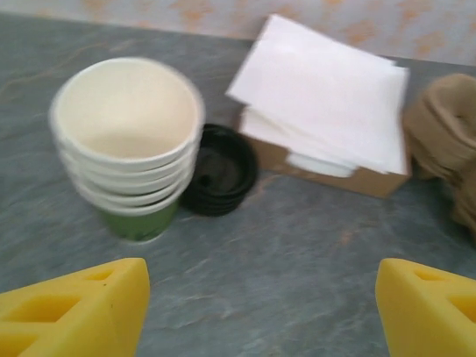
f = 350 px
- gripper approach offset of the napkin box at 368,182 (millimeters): 288
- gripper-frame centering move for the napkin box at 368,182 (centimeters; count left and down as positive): -12.8, 14.6
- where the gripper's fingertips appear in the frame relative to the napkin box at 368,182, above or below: below
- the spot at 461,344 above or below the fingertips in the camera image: below
